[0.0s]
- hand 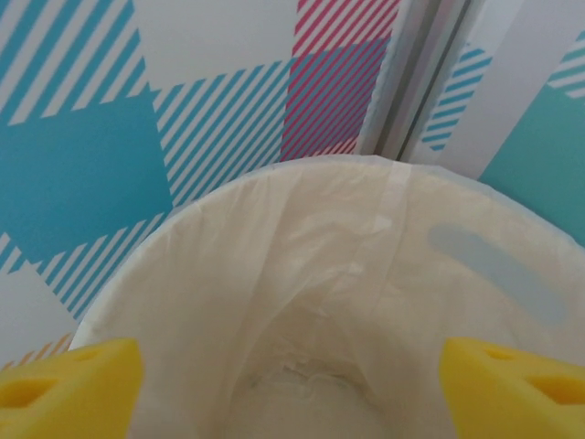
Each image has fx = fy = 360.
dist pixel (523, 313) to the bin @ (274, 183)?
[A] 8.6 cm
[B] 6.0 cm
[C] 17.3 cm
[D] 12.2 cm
C
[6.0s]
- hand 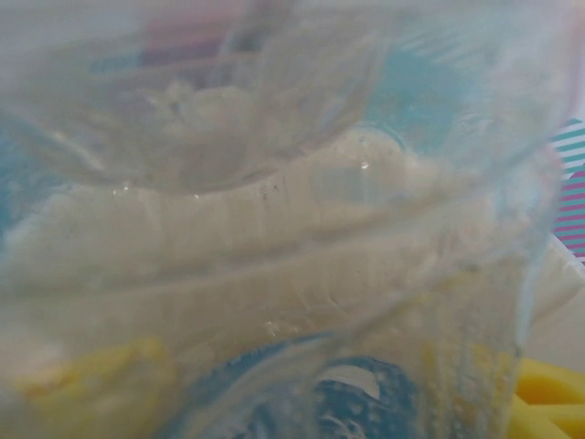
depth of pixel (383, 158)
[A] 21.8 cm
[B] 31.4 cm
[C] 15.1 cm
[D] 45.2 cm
C
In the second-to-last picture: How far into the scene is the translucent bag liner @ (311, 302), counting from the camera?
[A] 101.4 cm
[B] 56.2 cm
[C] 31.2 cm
C
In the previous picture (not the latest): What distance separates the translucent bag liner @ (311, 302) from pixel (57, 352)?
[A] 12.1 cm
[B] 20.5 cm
B
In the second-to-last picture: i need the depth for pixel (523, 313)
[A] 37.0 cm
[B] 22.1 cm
B
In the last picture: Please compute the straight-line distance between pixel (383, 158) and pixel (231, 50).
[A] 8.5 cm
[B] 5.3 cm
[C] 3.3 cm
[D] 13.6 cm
A
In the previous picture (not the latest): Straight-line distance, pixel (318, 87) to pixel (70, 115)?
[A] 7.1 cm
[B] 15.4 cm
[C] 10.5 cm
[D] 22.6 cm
B
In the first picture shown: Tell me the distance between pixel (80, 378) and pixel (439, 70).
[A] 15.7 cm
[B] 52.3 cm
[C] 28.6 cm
C
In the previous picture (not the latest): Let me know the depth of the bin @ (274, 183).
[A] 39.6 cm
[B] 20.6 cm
B
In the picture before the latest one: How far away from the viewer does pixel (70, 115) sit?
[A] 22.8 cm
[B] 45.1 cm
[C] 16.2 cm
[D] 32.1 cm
C
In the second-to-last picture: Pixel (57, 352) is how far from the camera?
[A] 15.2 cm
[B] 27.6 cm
B
